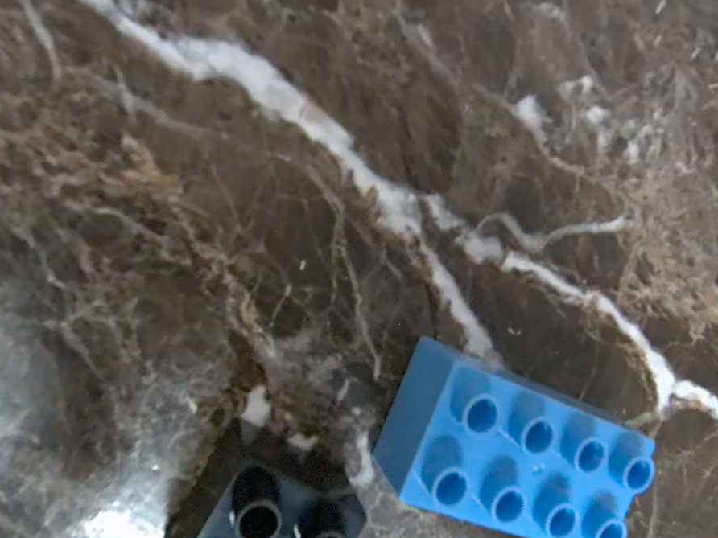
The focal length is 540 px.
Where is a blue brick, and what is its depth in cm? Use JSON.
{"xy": [493, 451], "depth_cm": 12.2}
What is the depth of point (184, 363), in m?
0.12
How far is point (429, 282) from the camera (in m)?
0.13
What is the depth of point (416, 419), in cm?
12.2
